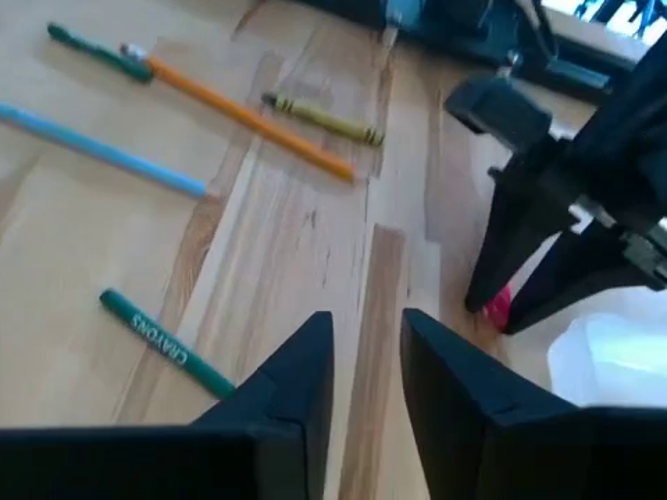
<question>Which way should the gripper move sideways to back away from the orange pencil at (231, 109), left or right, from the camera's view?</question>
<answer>right</answer>
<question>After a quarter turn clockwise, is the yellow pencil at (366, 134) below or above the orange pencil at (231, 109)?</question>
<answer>below</answer>
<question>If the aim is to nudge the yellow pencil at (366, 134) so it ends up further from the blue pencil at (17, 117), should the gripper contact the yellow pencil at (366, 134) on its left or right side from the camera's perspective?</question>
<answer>left</answer>
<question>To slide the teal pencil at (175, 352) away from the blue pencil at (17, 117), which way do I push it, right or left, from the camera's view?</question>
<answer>right</answer>
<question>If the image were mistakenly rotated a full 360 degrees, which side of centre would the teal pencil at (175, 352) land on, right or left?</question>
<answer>left</answer>
